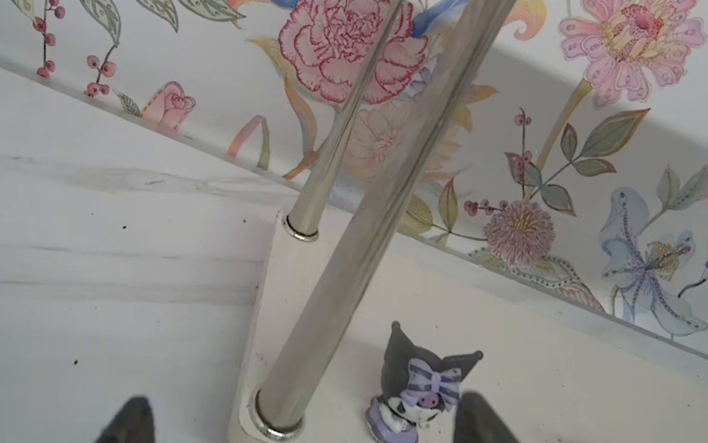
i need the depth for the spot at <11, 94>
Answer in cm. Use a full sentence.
From where the picture was taken, the spot at <11, 94> is about 49.5 cm away.

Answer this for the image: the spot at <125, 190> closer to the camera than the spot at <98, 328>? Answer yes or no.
No.

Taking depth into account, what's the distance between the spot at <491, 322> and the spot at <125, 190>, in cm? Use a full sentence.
Taking depth into account, the spot at <491, 322> and the spot at <125, 190> are 32.9 cm apart.

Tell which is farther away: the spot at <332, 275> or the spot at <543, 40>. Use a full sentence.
Of the spot at <332, 275> and the spot at <543, 40>, the more remote from the camera is the spot at <543, 40>.

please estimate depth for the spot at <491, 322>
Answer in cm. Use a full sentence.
The z-distance from the camera to the spot at <491, 322> is 46.7 cm.

